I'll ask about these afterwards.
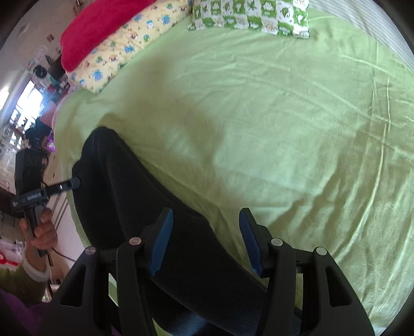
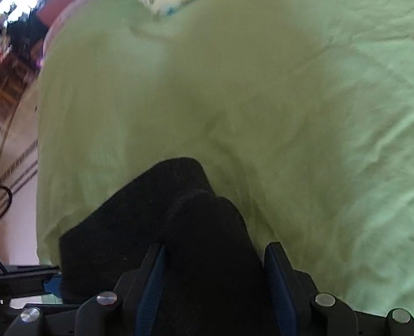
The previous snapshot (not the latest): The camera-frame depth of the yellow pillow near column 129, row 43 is 34.8 cm.
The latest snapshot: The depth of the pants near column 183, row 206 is 12.5 cm.
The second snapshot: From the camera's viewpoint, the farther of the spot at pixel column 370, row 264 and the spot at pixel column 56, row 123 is the spot at pixel column 56, row 123.
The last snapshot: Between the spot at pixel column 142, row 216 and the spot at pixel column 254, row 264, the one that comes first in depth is the spot at pixel column 254, row 264.
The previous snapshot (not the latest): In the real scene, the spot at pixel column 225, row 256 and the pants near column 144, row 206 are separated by 9.6 cm, point to point.
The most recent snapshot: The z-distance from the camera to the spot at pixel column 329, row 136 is 15.0 cm.
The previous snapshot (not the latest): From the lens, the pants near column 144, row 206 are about 15.9 cm away.
